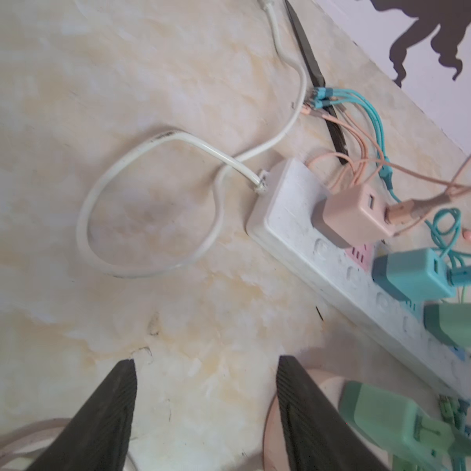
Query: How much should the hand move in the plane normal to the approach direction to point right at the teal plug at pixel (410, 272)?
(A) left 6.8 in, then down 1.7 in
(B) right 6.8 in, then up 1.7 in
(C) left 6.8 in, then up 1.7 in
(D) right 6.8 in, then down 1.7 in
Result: (D)
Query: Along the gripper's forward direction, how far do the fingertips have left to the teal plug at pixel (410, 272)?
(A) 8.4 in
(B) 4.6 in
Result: (B)
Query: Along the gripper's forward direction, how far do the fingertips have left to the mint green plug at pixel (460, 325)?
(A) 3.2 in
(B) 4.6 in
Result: (B)
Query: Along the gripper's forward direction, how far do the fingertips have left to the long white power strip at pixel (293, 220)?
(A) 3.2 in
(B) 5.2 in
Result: (B)
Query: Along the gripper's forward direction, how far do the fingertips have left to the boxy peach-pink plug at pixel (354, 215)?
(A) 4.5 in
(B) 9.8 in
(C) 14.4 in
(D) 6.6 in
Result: (A)
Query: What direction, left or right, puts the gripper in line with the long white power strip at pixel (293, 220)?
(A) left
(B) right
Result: (B)
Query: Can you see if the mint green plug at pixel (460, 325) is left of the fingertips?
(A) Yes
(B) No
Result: (B)
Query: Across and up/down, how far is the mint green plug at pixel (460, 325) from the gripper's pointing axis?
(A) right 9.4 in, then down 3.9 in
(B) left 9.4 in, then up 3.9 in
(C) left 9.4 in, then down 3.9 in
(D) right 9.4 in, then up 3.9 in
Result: (A)
